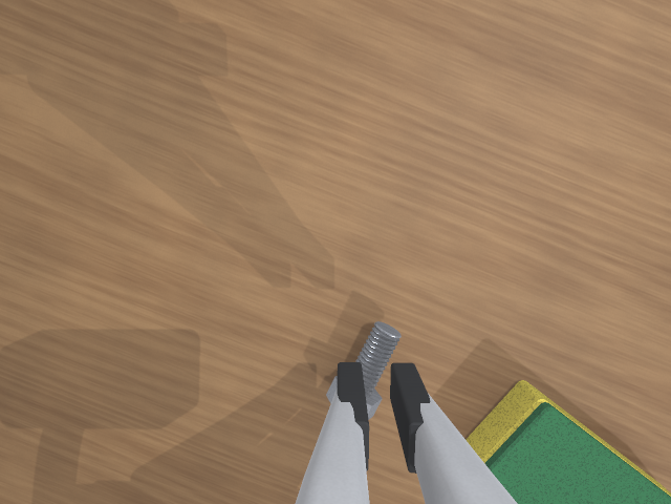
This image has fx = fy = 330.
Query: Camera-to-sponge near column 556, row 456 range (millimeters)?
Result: 167 mm
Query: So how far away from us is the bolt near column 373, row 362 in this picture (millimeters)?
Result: 175 mm
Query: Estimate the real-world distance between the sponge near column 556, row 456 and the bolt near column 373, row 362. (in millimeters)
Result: 100 mm
